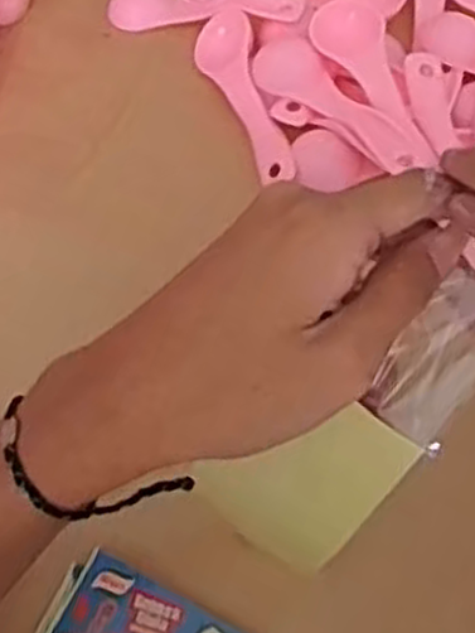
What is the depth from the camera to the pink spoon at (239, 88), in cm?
47.6
